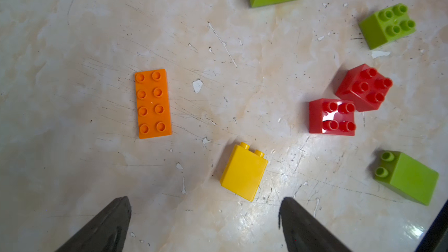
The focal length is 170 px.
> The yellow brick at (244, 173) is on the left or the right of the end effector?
Right.
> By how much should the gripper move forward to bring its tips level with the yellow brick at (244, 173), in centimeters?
5.6 centimeters.
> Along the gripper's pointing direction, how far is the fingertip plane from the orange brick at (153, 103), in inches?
3.7 inches.
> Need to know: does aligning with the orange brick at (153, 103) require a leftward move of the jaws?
Yes.
